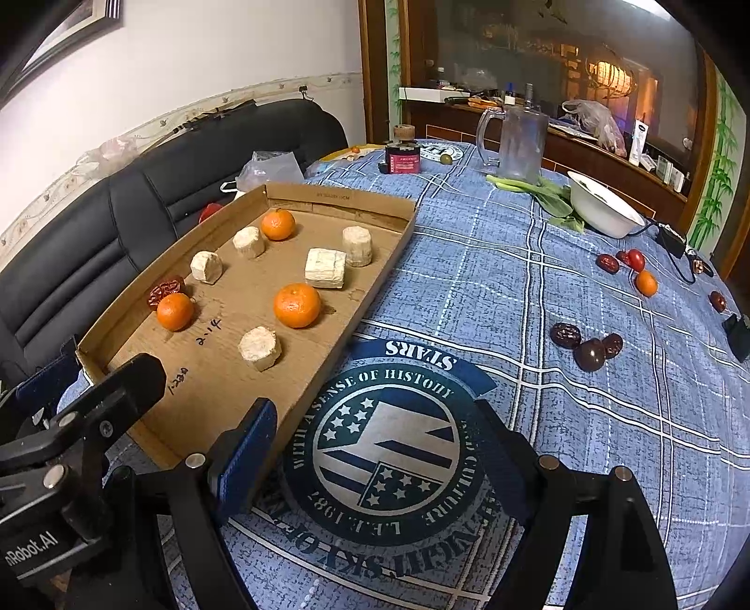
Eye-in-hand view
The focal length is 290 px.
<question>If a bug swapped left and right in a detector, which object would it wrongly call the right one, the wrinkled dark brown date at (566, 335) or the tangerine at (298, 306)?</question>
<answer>the tangerine</answer>
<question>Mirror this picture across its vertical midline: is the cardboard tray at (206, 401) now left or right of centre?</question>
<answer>right</answer>
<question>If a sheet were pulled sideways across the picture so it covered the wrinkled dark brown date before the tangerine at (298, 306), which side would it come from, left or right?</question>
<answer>right</answer>
